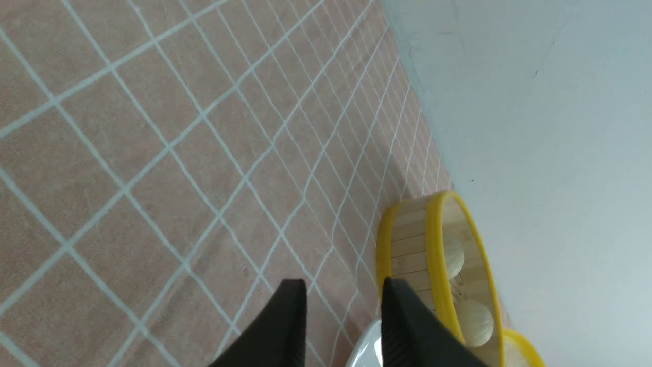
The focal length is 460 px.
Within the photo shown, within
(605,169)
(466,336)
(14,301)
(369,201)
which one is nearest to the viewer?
(14,301)

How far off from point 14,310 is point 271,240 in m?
0.164

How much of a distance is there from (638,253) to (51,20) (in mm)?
926

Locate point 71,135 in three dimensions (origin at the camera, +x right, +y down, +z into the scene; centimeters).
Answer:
(-11.0, -2.1, 20.4)

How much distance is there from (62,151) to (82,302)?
0.064m

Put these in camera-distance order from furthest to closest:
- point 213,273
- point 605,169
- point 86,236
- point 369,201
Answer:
point 605,169 → point 369,201 → point 213,273 → point 86,236

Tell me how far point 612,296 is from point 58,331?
0.971m

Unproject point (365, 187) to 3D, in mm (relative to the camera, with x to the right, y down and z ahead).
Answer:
(41, 4, 480)

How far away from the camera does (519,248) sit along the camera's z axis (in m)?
0.889

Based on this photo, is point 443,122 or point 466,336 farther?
point 443,122

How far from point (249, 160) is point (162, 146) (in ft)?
0.242

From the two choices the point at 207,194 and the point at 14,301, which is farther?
the point at 207,194

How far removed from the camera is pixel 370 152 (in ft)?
1.702

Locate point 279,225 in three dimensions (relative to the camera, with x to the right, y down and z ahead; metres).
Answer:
(-0.032, 0.029, 0.325)

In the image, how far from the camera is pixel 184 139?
26.4cm

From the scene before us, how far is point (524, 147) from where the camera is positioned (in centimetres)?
77.9

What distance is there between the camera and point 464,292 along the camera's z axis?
60.3 centimetres

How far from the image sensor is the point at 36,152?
0.616 feet

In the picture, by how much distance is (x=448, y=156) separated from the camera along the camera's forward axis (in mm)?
827

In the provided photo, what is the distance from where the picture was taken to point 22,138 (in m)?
0.184

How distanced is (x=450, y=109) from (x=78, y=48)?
65.1 centimetres

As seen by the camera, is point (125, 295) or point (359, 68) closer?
point (125, 295)

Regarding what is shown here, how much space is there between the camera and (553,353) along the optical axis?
1.012 metres
